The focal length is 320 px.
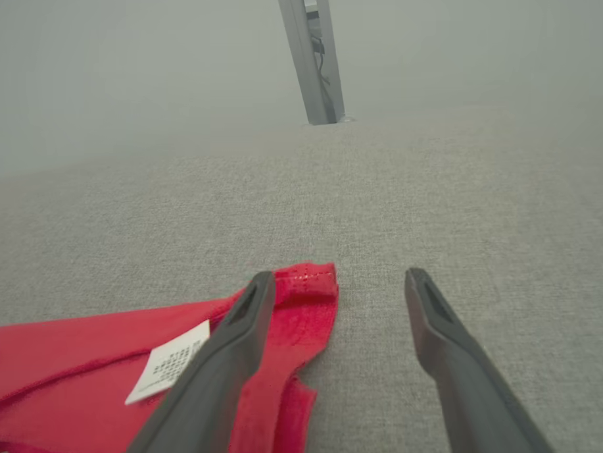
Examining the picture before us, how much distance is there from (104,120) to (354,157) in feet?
2.004

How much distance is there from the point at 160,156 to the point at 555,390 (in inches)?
13.67

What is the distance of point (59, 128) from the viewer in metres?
0.701

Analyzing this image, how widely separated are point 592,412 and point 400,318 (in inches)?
2.85

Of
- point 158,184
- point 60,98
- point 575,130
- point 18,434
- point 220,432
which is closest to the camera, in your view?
point 220,432

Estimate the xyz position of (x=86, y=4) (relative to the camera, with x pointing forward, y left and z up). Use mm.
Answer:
(545, 332, 342)

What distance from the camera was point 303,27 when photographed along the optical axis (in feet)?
1.693

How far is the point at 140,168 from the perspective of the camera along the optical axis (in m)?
0.317

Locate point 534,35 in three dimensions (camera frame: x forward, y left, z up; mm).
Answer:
(452, -343, 283)

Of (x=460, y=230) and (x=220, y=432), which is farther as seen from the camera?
(x=460, y=230)

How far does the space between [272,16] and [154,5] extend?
18.1 cm

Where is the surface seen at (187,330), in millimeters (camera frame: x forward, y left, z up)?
(138, 48, -44)

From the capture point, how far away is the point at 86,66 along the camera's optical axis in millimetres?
610

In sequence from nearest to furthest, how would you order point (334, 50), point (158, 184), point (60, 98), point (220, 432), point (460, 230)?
point (220, 432) < point (460, 230) < point (158, 184) < point (334, 50) < point (60, 98)

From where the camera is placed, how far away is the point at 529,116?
242mm

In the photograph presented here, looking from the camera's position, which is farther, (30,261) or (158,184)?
(158,184)

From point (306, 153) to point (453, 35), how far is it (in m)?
0.380

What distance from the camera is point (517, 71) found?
486mm

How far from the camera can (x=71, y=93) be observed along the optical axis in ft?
2.125

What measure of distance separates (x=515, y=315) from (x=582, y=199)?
0.094 m

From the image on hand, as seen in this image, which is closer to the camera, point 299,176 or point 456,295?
point 456,295

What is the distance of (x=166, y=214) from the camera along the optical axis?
0.237 metres

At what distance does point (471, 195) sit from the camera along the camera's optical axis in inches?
7.21
